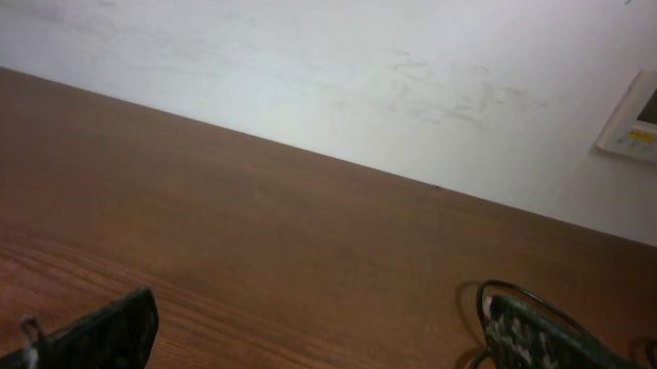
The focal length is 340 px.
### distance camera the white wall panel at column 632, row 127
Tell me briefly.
0.518 meters from the camera.

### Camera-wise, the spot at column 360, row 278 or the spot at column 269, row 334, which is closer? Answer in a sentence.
The spot at column 269, row 334 is closer.

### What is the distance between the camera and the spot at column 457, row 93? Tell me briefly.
Depth: 0.549 meters.

